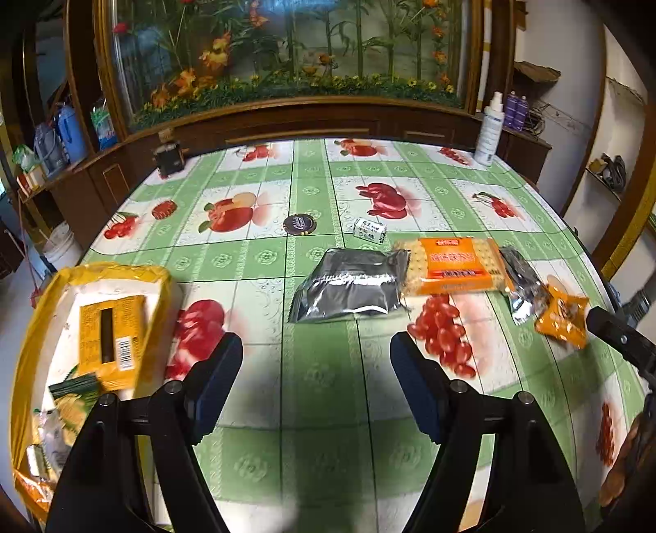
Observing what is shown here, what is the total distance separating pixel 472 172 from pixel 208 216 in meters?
0.470

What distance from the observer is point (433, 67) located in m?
0.850

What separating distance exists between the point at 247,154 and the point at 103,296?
0.358 m

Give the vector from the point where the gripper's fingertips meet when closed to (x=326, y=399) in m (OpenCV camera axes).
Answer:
(0.008, 0.056, 0.029)

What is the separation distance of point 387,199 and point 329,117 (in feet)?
2.889

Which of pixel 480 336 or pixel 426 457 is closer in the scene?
pixel 426 457

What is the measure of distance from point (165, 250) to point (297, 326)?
0.631 ft

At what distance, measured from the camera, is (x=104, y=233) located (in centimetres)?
28.7

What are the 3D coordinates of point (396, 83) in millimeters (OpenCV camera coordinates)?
(385, -885, 918)

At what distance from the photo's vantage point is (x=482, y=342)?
17.8 cm

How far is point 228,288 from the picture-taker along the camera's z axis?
22.8 centimetres

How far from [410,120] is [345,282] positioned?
1.156 m

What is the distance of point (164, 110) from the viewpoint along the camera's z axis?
0.867 m

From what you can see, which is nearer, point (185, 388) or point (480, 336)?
point (185, 388)

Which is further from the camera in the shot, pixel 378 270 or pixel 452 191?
pixel 452 191

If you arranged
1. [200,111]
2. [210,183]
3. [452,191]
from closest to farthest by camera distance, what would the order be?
[452,191] → [210,183] → [200,111]

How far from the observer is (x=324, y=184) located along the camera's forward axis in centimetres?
34.9

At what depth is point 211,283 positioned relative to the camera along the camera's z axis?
0.232m

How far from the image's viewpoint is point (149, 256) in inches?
10.34

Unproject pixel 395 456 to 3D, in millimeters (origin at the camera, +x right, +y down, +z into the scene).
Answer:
(53, 124, 128)

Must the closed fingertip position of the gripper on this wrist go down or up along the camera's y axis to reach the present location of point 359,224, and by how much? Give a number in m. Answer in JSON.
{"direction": "up", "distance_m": 0.080}

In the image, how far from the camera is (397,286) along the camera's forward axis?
191 millimetres

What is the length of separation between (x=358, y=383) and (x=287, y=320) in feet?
0.252

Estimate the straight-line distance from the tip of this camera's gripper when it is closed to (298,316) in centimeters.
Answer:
7.1

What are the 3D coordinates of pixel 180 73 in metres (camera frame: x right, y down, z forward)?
(-0.608, -0.878, 0.755)

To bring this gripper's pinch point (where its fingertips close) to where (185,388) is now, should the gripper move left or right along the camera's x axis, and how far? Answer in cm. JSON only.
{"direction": "left", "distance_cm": 4.4}

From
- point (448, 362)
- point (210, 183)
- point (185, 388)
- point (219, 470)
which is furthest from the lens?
point (210, 183)
